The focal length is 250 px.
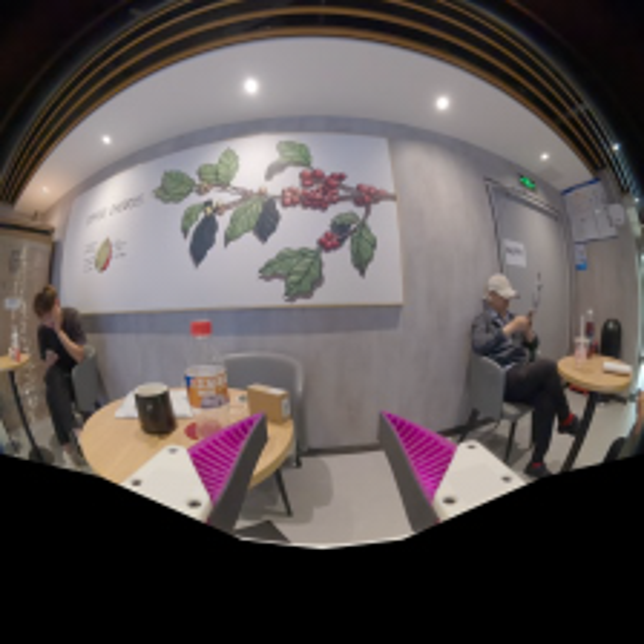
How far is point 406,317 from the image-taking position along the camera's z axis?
157.8cm

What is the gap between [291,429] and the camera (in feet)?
1.68

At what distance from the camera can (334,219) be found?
1.46 meters

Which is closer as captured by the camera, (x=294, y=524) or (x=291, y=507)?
(x=294, y=524)

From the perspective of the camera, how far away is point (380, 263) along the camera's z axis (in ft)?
4.94

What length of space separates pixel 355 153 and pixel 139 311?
1836 mm

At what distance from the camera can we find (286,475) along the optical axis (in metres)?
1.36

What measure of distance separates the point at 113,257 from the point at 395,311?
2.10 metres

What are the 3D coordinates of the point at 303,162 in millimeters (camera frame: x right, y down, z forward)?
(-124, -1039, 1410)

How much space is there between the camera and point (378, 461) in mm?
1492

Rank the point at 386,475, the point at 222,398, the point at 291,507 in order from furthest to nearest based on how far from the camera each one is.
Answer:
1. the point at 386,475
2. the point at 291,507
3. the point at 222,398

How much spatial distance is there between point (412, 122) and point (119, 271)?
254.5cm

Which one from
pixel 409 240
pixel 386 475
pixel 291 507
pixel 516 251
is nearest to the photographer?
pixel 291 507

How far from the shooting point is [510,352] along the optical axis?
49.32 inches

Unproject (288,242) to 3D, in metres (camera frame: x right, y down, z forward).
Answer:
(-0.199, -0.467, 1.447)

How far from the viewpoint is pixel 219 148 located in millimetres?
1350

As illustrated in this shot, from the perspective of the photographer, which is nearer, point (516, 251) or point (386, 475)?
point (386, 475)

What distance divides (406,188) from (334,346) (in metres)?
1.20

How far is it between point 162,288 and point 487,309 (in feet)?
7.53

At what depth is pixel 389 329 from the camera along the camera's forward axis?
1571 mm

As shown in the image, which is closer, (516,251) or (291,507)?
(291,507)

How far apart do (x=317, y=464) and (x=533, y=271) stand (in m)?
2.54

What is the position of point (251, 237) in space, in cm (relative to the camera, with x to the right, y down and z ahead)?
(-42.8, -50.8, 142.4)
